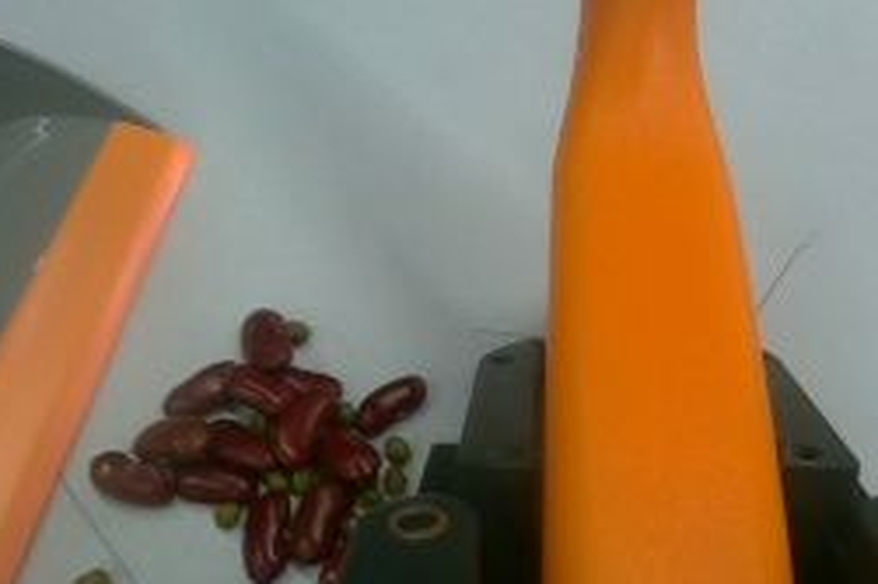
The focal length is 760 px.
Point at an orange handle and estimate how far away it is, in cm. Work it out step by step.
Position in the image: (662, 396)
Opposite edges: (547, 360), (760, 360)
Span in pixels = 760 - 547 = 213 px
True span ≈ 2.3 cm
Depth = focal length × true span / span in pixels = 760 × 2.3 / 213 = 8.2 cm
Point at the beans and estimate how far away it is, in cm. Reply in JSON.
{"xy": [274, 449], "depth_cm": 13.4}
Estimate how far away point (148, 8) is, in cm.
19.4
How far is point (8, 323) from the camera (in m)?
0.147
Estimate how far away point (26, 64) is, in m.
0.165
